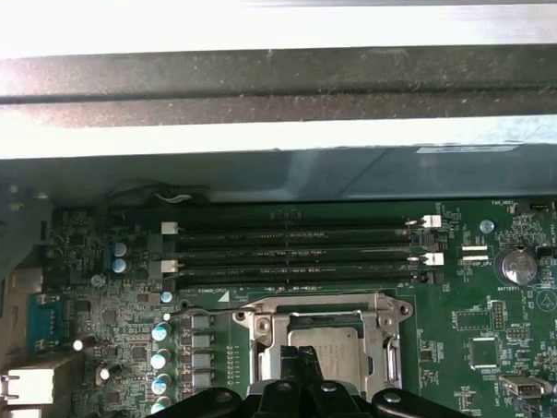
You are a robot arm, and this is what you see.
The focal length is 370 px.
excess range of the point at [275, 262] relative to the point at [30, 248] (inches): 1.8
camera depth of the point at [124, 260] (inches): 8.1
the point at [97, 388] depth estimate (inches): 7.9
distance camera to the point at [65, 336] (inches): 8.0
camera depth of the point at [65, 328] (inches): 8.1
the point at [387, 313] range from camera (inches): 8.0
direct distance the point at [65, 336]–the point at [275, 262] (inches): 5.0
